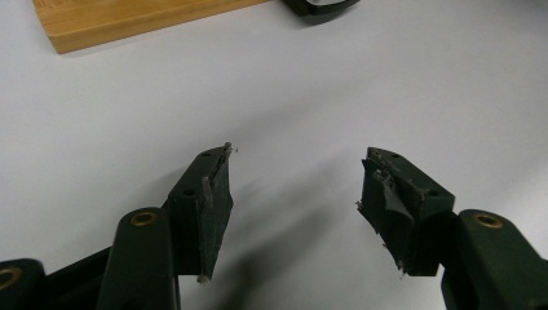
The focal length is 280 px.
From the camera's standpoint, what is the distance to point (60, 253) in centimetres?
9.9

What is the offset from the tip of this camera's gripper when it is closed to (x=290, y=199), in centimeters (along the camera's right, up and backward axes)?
(-0.3, -1.2, -1.1)

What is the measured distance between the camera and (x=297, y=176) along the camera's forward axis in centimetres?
13.0

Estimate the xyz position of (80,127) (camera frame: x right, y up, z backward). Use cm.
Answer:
(-8.3, 1.2, -12.0)

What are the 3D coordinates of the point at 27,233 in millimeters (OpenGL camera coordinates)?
(-88, -28, -100)

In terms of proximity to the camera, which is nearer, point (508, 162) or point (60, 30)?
point (60, 30)

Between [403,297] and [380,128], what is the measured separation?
0.082 m

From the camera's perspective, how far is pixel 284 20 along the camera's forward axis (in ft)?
0.575

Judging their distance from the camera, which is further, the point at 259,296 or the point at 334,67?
the point at 334,67

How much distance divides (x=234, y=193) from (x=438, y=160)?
11.0 centimetres

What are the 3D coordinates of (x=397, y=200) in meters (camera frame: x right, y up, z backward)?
(0.035, -0.013, -0.079)

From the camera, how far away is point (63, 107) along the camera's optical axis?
0.123 meters

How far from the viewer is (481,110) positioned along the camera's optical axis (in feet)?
0.569

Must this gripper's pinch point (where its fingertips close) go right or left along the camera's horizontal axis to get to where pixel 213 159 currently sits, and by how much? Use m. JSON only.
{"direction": "left", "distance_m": 0.028}

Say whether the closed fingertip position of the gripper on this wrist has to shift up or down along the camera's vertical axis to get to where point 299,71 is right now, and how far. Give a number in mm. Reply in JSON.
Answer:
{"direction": "up", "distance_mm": 55}

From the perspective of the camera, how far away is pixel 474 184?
0.147 meters

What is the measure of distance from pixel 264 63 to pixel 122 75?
7.2 cm

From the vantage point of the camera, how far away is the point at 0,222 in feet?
0.326

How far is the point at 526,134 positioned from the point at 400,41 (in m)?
0.096

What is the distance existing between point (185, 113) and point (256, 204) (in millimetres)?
55

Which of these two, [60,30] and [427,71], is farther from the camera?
[427,71]

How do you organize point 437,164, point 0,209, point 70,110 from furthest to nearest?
point 437,164 > point 70,110 > point 0,209

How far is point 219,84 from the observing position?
14.4 centimetres

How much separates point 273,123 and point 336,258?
6.9 centimetres

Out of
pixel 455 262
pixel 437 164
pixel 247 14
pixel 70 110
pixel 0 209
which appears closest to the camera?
pixel 455 262

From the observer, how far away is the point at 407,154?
14.7 centimetres

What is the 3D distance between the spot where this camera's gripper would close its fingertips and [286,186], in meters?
0.015
